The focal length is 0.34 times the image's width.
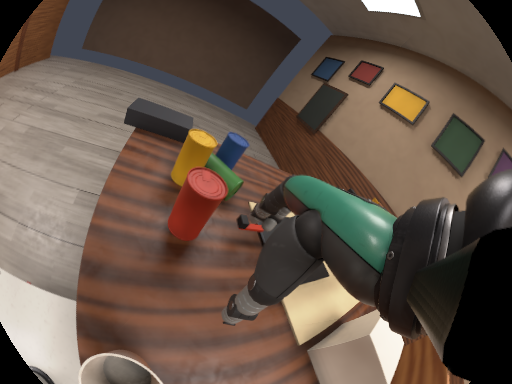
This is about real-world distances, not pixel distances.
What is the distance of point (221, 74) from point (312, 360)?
593.0 cm

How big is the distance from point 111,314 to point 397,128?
2568 millimetres

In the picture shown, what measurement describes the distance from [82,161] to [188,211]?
1.417 meters

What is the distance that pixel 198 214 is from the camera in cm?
22.5

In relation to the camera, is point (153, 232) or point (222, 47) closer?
point (153, 232)

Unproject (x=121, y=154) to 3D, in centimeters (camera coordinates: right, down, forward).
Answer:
(-28.8, -8.0, 28.6)

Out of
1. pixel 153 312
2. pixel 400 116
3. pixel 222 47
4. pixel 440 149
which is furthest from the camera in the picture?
pixel 222 47

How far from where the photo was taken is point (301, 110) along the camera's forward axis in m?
2.919

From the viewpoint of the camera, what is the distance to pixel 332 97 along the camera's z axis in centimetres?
237.1

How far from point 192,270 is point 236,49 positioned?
579.2 centimetres

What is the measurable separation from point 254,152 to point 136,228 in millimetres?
2851

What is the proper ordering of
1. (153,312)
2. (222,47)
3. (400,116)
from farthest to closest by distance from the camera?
(222,47) > (400,116) > (153,312)

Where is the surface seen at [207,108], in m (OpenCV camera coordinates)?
(-1.031, -1.775, 3.283)

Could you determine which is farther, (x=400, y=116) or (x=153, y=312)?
(x=400, y=116)

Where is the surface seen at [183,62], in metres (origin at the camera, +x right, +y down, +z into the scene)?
(-2.148, -3.837, 3.796)

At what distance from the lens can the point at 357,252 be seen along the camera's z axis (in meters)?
0.062

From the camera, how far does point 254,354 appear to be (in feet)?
0.581

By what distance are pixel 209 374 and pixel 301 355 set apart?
0.173 meters

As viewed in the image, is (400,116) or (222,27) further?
(222,27)

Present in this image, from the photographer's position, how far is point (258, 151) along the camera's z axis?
312.6cm

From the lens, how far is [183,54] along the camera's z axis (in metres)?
3.610

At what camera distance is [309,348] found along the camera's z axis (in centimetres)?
22.2

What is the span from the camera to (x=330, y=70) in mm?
2527
